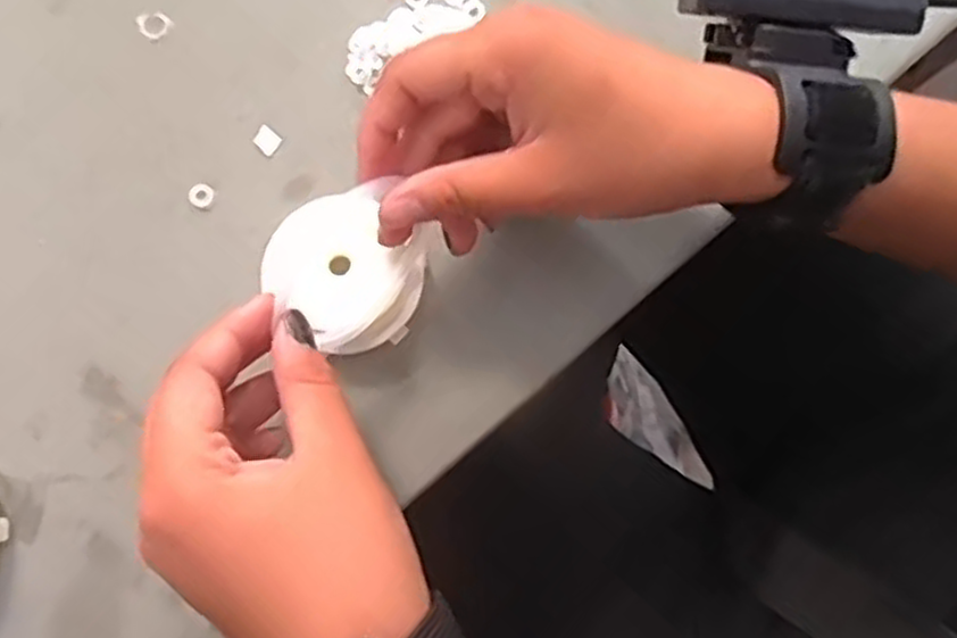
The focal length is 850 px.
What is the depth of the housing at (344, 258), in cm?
31.0
